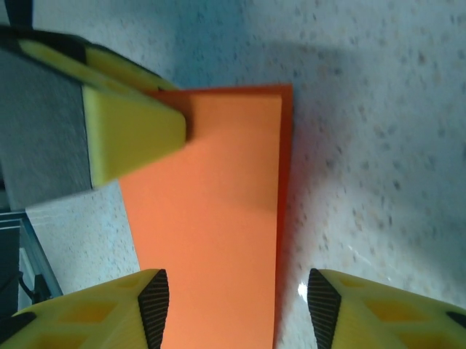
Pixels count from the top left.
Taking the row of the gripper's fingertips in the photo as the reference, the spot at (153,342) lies below it.
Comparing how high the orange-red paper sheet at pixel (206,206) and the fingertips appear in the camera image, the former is higher.
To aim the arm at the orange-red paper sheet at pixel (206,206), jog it 1.5 cm to the left and 0.0 cm up.
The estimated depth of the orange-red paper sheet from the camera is 13.4 cm.
